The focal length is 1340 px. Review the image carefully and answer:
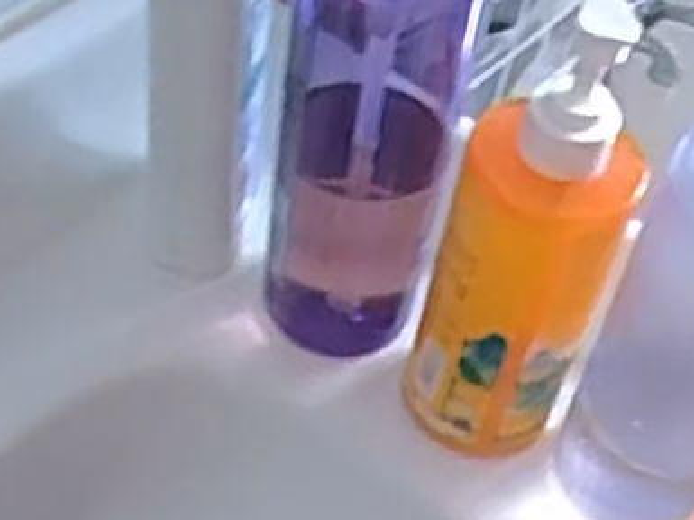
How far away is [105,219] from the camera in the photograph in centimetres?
57.8

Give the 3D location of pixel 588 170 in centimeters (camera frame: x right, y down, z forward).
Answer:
(8.1, -3.0, 45.8)

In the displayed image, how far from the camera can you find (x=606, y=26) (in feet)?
1.394

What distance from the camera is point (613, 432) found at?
0.503m

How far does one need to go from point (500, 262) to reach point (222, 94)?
0.133 m

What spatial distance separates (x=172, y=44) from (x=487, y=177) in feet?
0.459

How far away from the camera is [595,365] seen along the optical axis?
500 millimetres

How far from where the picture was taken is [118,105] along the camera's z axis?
0.645 meters

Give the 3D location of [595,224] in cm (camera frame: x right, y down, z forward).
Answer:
(8.3, -1.2, 46.0)

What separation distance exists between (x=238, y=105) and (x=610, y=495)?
0.687ft

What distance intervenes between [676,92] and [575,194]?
65.0 cm

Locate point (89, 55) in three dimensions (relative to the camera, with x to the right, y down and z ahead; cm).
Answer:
(-12.3, -9.8, 63.0)

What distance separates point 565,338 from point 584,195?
0.065 meters

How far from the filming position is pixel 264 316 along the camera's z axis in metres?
0.591

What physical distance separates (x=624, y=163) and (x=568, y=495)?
6.06 inches

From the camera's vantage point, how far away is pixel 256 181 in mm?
591

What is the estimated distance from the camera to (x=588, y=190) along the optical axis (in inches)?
18.06

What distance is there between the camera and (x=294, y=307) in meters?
0.583
